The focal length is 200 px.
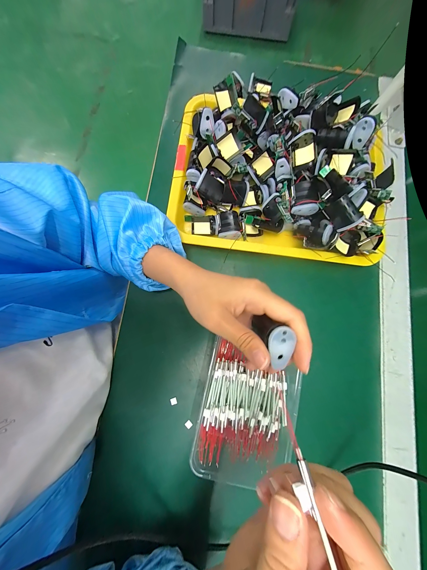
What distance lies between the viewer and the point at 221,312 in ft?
0.553

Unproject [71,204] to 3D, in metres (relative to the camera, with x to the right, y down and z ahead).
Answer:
(-0.166, -0.093, 0.230)

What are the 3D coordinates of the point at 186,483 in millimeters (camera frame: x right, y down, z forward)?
(-37, 267, 265)

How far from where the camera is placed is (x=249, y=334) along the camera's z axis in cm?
16.4

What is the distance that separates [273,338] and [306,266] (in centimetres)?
21.7

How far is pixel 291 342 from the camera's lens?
0.156m

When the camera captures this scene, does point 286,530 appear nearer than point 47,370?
Yes

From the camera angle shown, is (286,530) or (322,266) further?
(322,266)

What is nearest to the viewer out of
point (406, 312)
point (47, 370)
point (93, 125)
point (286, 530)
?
point (286, 530)

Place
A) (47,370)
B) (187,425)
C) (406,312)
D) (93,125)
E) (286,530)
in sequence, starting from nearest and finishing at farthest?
(286,530) < (47,370) < (187,425) < (406,312) < (93,125)

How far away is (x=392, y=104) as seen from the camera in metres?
0.364

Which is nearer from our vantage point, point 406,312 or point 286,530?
point 286,530

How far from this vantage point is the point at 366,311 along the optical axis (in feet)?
1.053

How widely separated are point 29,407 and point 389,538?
458 millimetres

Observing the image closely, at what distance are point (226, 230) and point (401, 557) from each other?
48.5 cm

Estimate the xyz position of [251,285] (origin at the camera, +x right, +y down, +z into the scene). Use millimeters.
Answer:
(32, 0, 166)

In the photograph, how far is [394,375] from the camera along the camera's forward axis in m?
0.293

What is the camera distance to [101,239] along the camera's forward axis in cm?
24.6

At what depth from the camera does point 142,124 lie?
1.336 meters

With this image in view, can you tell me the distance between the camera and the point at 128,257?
23.3 centimetres

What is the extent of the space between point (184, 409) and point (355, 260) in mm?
326

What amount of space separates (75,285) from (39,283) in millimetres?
47

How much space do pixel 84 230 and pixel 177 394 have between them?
25.5cm
